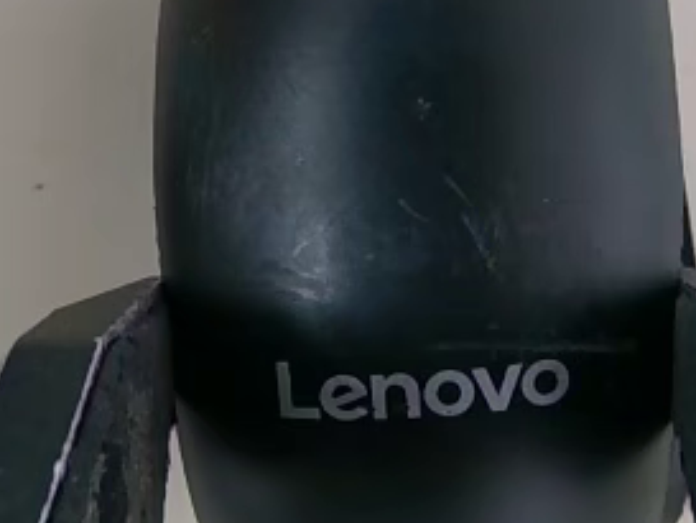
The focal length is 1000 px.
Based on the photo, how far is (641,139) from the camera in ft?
0.309

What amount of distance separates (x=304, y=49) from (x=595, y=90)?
0.027 m

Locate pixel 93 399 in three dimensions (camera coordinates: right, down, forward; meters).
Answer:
(-0.018, 0.010, 0.069)

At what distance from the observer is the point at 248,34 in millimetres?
95

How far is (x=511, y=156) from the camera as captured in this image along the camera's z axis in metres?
0.088

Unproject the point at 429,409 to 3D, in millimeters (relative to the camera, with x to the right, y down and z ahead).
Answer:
(7, 13, 86)

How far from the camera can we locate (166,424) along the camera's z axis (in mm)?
92

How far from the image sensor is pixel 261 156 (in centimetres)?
9.1

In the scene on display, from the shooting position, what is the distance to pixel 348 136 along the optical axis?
0.291 feet

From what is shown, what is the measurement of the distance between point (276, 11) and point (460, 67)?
0.73 inches

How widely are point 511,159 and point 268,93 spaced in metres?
0.023

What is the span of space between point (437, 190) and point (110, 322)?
0.098 feet

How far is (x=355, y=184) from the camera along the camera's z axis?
0.088m

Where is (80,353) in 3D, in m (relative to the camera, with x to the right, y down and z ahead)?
(-0.020, 0.007, 0.073)

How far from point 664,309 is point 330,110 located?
3.6cm

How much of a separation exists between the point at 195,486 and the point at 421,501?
0.026m

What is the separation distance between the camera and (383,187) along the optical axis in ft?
0.286

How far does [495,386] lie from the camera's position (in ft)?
0.282
